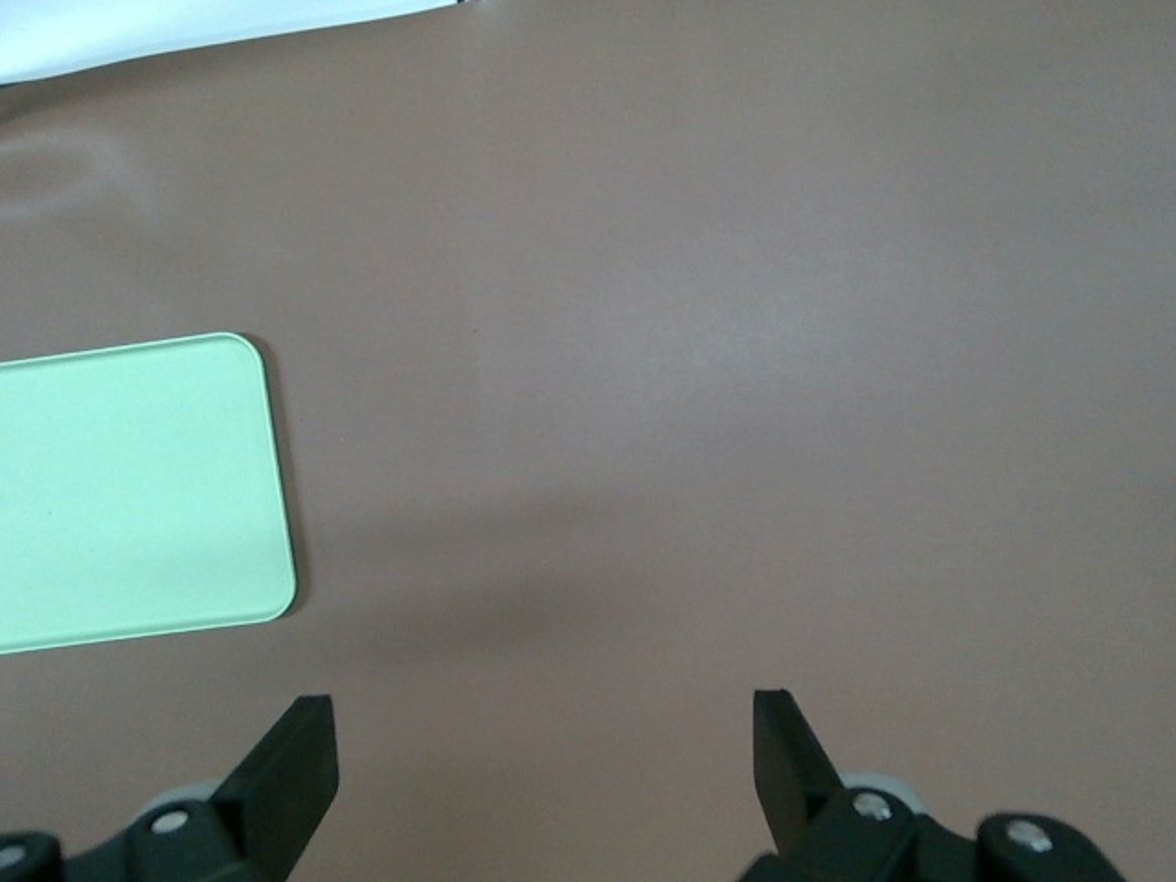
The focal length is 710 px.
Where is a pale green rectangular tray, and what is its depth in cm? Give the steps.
Location: (144, 528)
Opposite edges: (114, 350), (150, 632)
Size in pixels = √((150 - 114)² + (632 - 350)²) = 284 px
True size ≈ 26.3 cm
Distance = focal length · true size / size in pixels = 710 · 26.3 / 284 = 65.8 cm
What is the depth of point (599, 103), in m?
0.620
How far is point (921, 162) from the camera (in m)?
0.612
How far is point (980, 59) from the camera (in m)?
0.606
